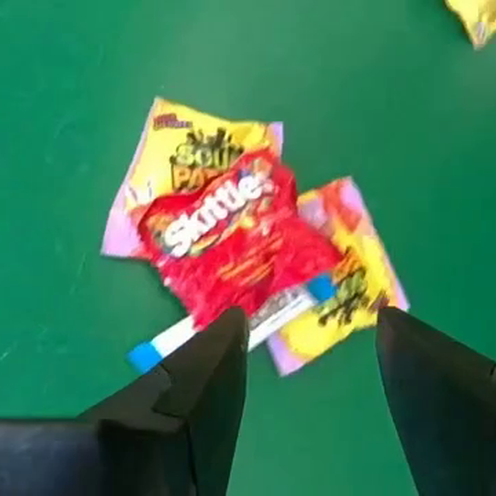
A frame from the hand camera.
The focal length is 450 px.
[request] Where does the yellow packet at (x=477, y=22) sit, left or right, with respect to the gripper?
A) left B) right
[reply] B)
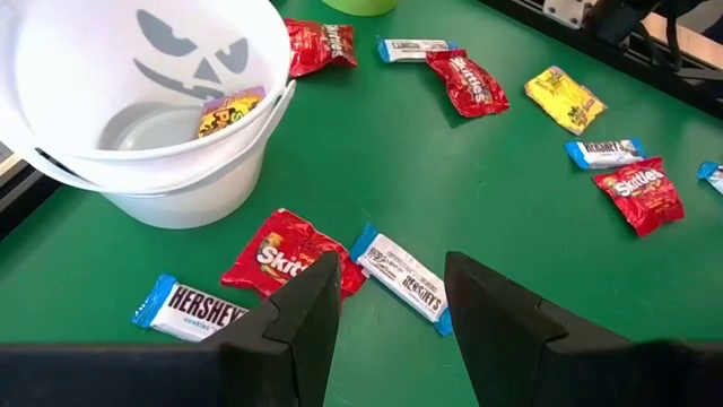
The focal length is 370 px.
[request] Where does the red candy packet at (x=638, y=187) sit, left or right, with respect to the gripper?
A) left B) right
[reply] B)
